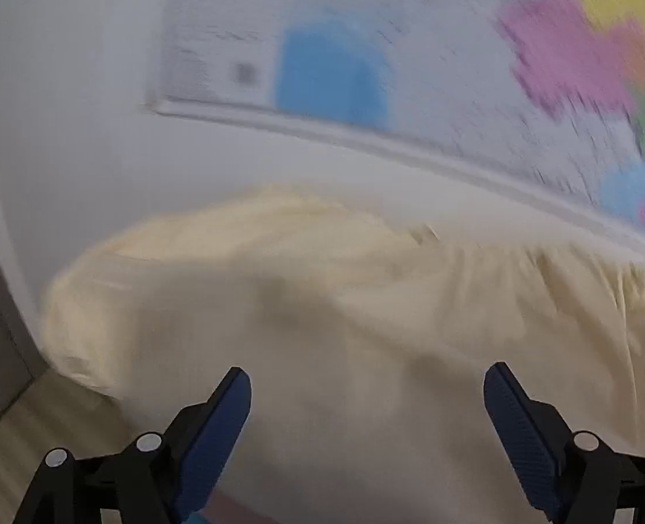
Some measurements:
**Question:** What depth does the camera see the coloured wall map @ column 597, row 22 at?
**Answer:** 15.9 cm.

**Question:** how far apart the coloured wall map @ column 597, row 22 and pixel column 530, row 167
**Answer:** 14.0 cm.

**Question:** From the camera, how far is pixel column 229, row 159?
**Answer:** 34.7 cm.

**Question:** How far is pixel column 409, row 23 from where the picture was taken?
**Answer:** 22.3 cm.

